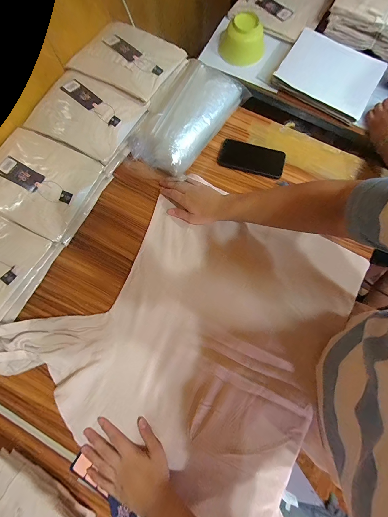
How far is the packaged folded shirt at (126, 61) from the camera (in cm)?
58.8
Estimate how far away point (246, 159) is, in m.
0.570
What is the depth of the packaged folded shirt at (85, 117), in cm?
55.6
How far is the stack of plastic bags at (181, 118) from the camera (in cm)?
55.7
